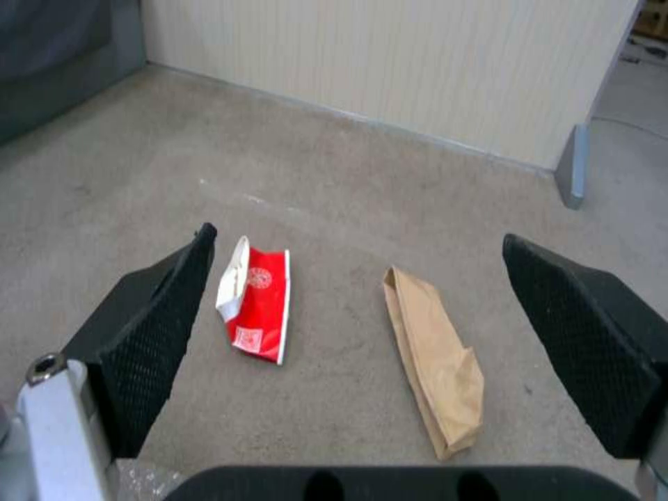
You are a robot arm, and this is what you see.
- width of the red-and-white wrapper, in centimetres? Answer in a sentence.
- From the image, the width of the red-and-white wrapper is estimated at 10.4 cm.
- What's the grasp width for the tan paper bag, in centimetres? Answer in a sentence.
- To fit around the tan paper bag, the fingers should spread 7.7 cm.
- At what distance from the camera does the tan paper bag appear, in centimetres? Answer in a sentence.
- The z-distance from the camera to the tan paper bag is 41.6 cm.
